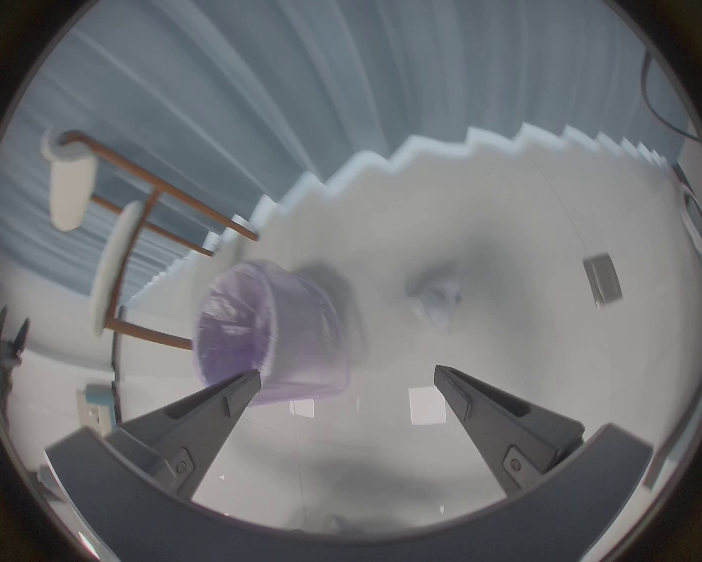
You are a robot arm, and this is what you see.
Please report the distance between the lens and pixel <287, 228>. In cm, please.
62.4 cm
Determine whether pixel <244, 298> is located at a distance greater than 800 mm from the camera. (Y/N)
N
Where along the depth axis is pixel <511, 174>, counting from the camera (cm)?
37.8 cm
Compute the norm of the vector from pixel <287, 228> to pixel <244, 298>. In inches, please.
14.5 in
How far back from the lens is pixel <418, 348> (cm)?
36.9 cm
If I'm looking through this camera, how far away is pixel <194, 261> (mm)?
857 mm
